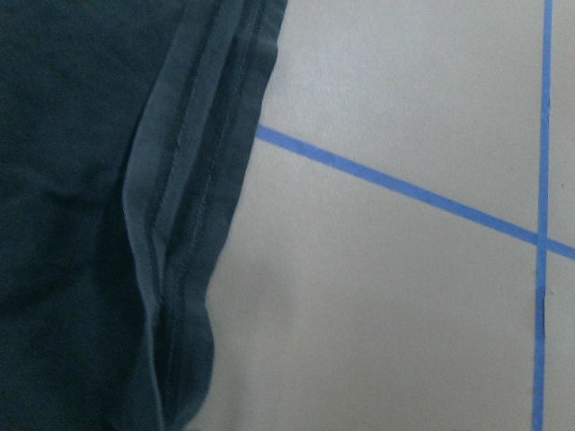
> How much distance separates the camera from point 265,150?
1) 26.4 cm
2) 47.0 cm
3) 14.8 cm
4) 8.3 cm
1
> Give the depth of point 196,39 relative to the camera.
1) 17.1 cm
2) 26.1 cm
2
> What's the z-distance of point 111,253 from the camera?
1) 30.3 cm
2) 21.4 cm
2
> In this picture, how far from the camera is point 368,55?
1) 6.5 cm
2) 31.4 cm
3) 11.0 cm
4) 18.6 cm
2
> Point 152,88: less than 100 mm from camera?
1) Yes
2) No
2
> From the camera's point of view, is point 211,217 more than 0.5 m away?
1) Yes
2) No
2
